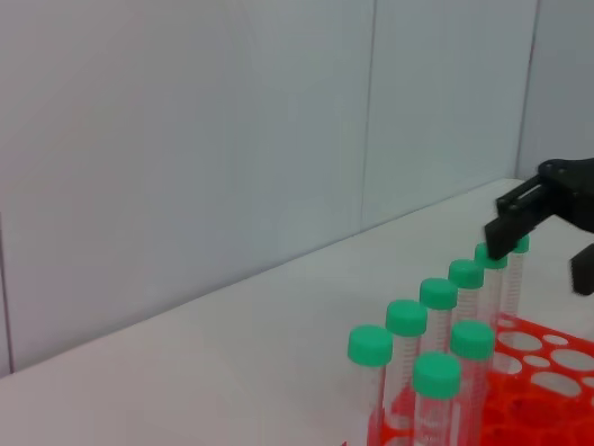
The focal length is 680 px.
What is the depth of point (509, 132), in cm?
101.6
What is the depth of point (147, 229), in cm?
55.6
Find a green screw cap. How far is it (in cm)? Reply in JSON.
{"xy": [435, 375], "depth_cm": 29.8}
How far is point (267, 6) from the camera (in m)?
0.598
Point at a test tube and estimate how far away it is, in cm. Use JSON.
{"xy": [371, 341], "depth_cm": 32.0}
